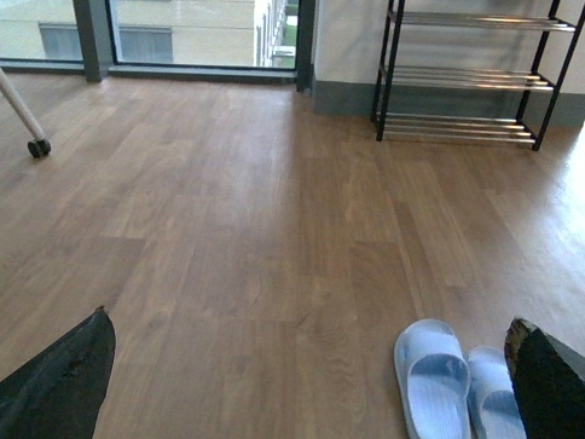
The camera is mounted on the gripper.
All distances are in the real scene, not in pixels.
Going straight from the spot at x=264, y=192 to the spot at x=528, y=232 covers 601 mm.
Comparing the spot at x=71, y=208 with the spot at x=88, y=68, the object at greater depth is the spot at x=88, y=68.
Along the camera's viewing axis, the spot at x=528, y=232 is 1074 mm out.
